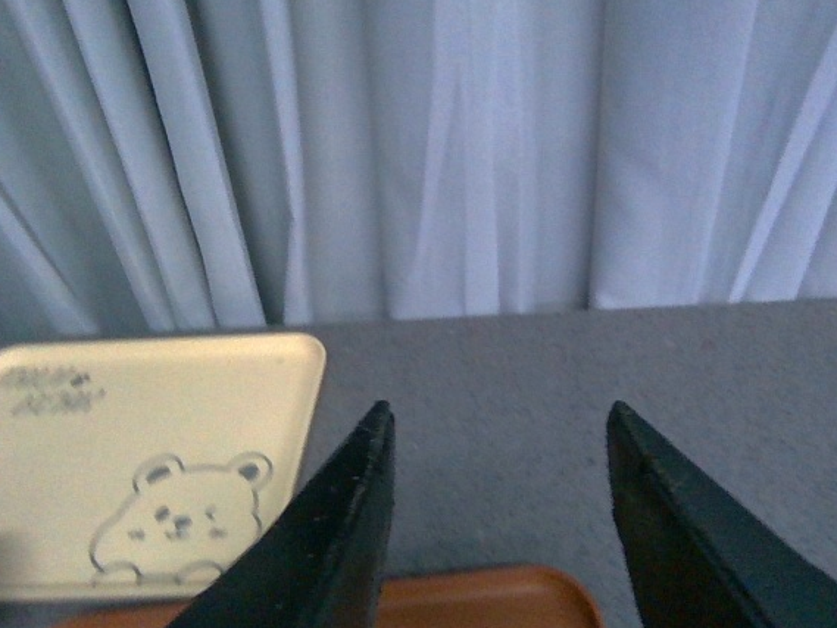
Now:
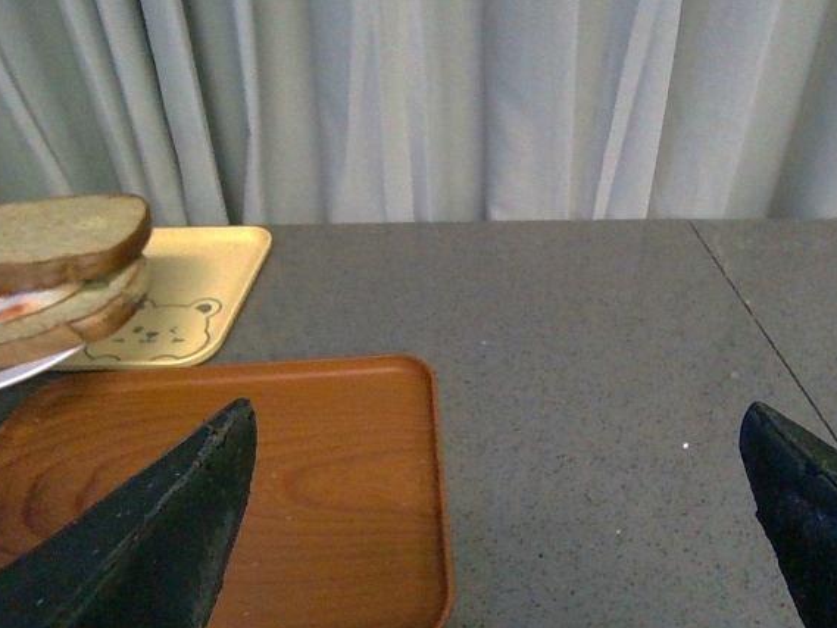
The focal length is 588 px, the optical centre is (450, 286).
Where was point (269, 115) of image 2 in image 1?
[317, 194]
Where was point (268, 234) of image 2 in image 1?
[320, 345]
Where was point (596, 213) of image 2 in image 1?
[733, 296]
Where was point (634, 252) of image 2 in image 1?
[798, 353]
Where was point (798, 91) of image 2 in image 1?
out of view
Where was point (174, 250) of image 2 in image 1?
[202, 371]
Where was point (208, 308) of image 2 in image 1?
[254, 471]
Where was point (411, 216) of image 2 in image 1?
[495, 307]
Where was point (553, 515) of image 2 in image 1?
out of view
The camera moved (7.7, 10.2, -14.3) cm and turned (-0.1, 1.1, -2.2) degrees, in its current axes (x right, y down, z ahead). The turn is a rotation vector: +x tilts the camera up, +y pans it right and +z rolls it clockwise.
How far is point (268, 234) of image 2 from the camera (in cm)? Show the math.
Match in image 1: (320, 345)
Lens distortion: small
Corrected for the turn = (320, 345) rotated by (0.1, -1.1, 2.2) degrees = (306, 339)
Parallax in y = 339 - 234 = 105 px
Pixels from centre = 339 - 286 = 53 px
Depth = (focal length * move down - pixels from centre * move ahead) / parallax = (588 * 10.2 - 53 * (-14.3)) / 105 = (5997.6 - (-757.9)) / 105 = 6755.5 / 105 = 64.3 cm
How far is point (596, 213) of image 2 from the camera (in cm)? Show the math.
Match in image 1: (733, 296)
Lens distortion: small
Corrected for the turn = (733, 296) rotated by (0.1, -1.1, 2.2) degrees = (719, 305)
Parallax in x = 719 - 596 = 123 px
Pixels from centre = 719 - 450 = 269 px
Depth = (focal length * move right - pixels from centre * move ahead) / parallax = (588 * 7.7 - 269 * (-14.3)) / 123 = (4527.6 - (-3846.7)) / 123 = 8374.3 / 123 = 68.1 cm
